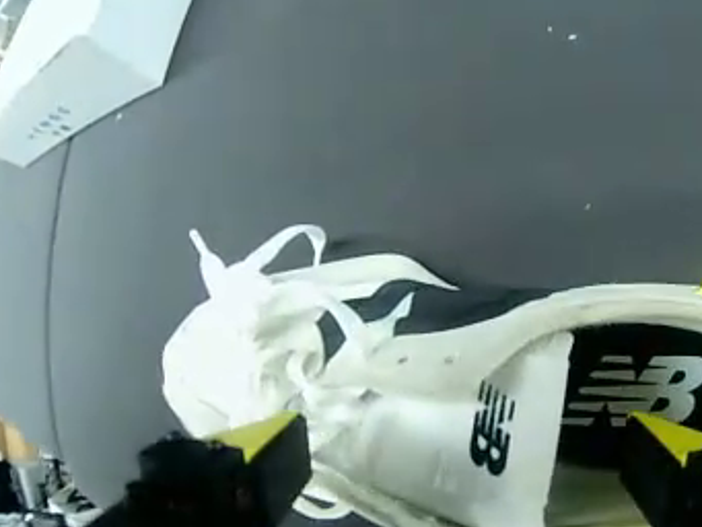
Query: How far is the dark insole at (649, 390) from where the picture was taken? Round it.
Result: Somewhere near 13 centimeters.
Query: how far between the dark insole at (649, 390) and the point at (157, 283)
Round it.
Result: Straight line: 31 centimeters.
Query: In this picture, how far from the camera is the point at (610, 303)? Round it.
Result: About 10 centimeters.
Query: Depth to the point at (348, 1), please. Round it.
Result: I'd say 27 centimeters.
